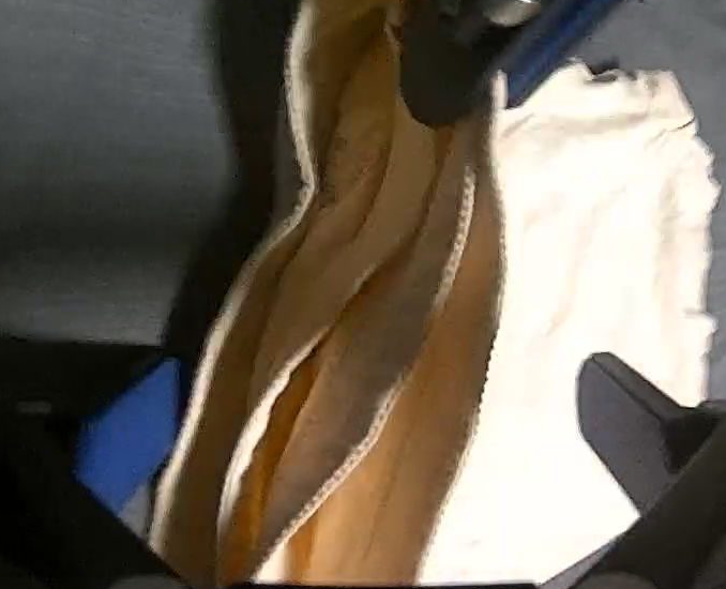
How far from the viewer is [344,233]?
0.15 meters

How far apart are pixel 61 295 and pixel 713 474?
96 mm

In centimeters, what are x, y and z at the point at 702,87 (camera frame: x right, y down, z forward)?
(20.5, -12.0, 43.6)

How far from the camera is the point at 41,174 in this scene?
0.12 meters

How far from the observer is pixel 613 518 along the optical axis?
0.32 metres

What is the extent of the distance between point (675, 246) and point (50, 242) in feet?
1.03

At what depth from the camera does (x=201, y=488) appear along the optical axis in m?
0.13

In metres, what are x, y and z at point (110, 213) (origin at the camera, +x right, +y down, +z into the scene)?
(-0.042, -0.013, 0.126)

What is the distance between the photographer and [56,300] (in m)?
0.12

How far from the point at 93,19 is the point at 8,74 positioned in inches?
0.74

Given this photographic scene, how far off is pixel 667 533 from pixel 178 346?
0.10 meters

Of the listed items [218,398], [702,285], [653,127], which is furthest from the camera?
[702,285]

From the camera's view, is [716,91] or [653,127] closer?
[653,127]

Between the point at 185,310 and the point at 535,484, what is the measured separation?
0.15m

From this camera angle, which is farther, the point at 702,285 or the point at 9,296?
the point at 702,285

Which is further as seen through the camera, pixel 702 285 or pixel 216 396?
pixel 702 285

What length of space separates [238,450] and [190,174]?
0.162ft

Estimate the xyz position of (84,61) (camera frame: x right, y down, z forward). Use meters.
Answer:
(-0.045, -0.036, 0.118)

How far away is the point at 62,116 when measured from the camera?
11.6 cm

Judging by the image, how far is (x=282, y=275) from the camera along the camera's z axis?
0.15m

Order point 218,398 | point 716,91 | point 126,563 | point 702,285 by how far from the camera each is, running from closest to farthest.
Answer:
1. point 126,563
2. point 218,398
3. point 702,285
4. point 716,91

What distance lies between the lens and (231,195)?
0.15m

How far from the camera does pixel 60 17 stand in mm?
114
